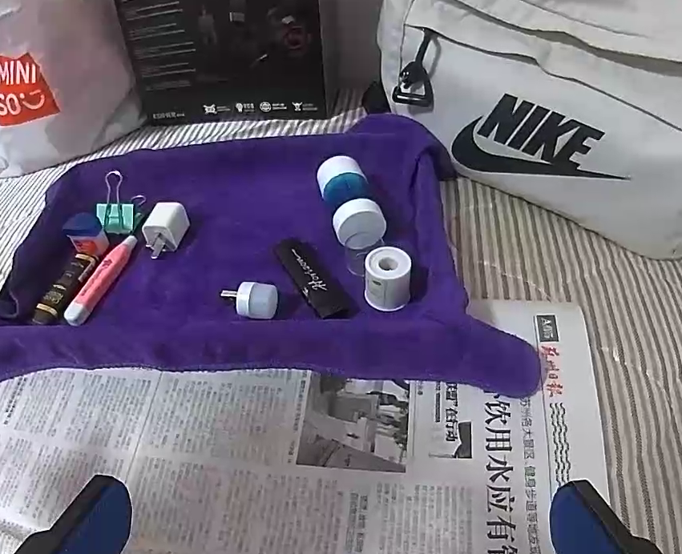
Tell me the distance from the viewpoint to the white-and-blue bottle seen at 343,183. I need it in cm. Approx. 36.2 cm
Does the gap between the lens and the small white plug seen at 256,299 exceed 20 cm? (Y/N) Y
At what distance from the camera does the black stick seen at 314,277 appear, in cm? Approx. 32.9 cm
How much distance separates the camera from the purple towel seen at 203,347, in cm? Approx. 28.2 cm
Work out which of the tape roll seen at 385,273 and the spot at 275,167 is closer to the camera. The tape roll seen at 385,273
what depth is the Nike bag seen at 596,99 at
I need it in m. Approx. 0.310 m
